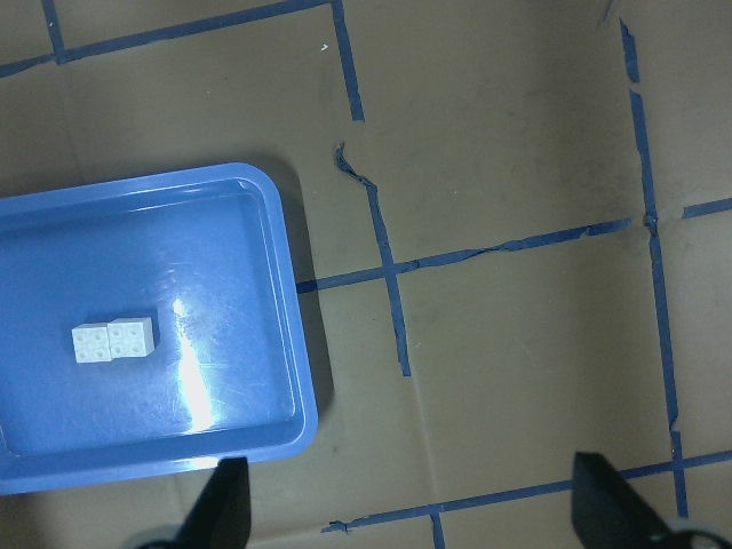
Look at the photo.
The approach depth from the fingertips to the block at pixel (89,336) is about 311 millimeters.
Centering the tool tip on the block at pixel (89,336) calls for a sideways translation of 261 millimeters left.
